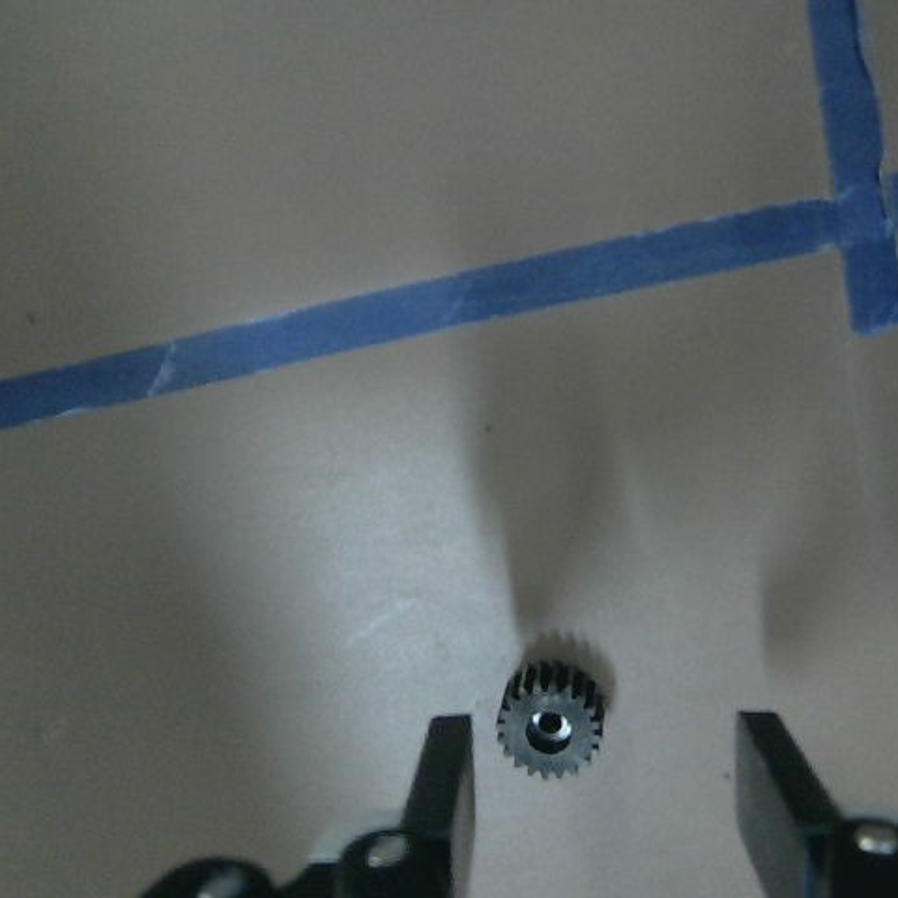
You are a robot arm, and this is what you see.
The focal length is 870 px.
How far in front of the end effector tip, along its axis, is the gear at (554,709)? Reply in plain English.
Moving straight along its axis, the tool tip reaches the level of the gear at (554,709) after 1.8 centimeters.

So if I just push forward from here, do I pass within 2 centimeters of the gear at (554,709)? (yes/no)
Yes.

